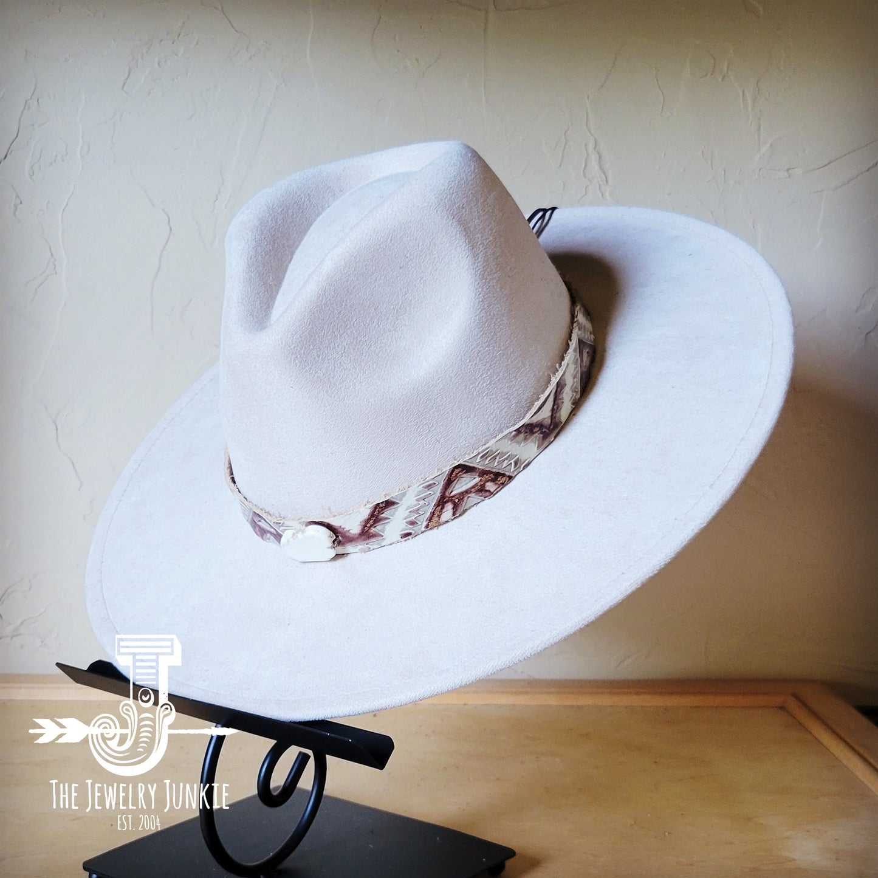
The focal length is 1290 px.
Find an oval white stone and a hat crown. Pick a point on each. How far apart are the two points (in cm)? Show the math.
Oval white stone: pixel (309, 544), depth ≈ 61.8 cm
Hat crown: pixel (380, 327), depth ≈ 59.5 cm
Difference in the image plane ≈ 10.8 cm
Depth difference = 61.8 − 59.5 = 2.3 cm
Straight-line distance = √(difference in the image plane² + depth difference²) = √(10.8² + 2.3²) = 11.0 cm
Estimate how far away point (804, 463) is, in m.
0.92
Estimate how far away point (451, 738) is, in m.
0.87
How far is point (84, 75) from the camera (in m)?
0.91
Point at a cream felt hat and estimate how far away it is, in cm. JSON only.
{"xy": [434, 432], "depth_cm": 59.8}
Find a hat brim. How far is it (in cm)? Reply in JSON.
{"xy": [513, 539], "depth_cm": 60.4}
